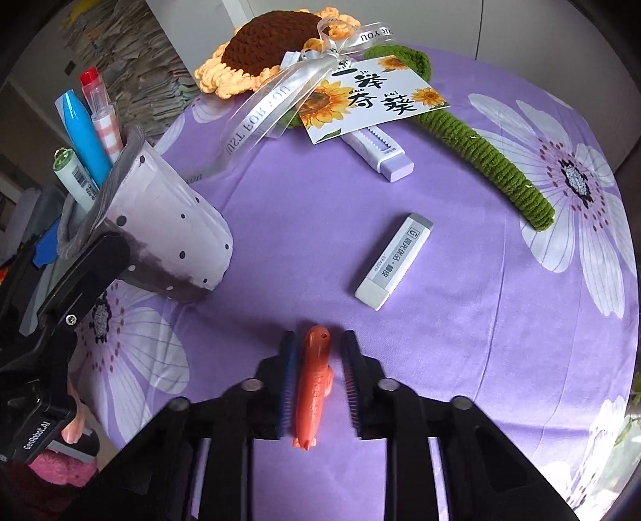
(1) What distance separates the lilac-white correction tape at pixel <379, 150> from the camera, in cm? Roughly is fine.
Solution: approximately 15 cm
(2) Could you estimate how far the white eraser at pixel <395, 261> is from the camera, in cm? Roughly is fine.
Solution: approximately 13 cm
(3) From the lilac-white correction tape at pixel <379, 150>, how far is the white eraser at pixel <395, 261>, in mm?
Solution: approximately 78 mm
